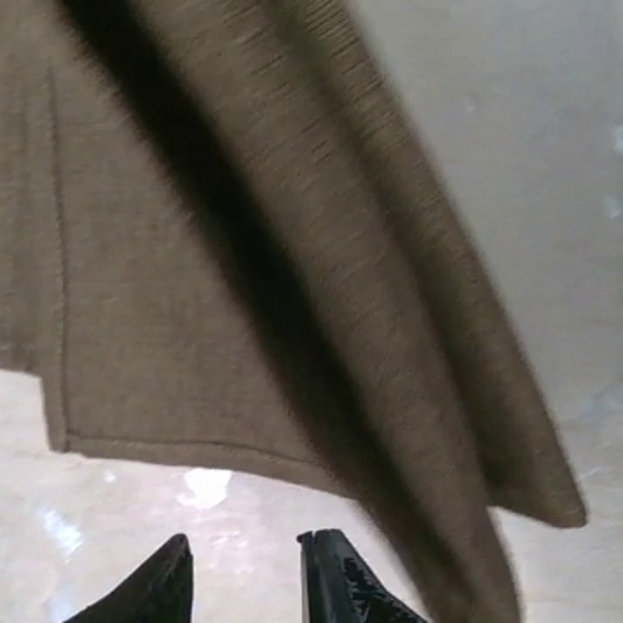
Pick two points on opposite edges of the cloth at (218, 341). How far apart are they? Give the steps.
Actual size: about 17.7 cm
Endpoints: (47, 431), (456, 218)
Apparent size = sqrt((456 - 47)^2 + (431 - 218)^2) = 461 px
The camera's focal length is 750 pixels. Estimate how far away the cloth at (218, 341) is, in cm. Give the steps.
Depth = focal length * actual size / apparent size = 750 * 17.7 / 461 = 28.8 cm
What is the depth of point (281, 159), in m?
0.238
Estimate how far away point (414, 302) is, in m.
0.242
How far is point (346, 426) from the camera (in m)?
0.257
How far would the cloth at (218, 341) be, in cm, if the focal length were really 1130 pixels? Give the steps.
Depth = focal length * actual size / apparent size = 1130 * 17.7 / 461 = 43.4 cm
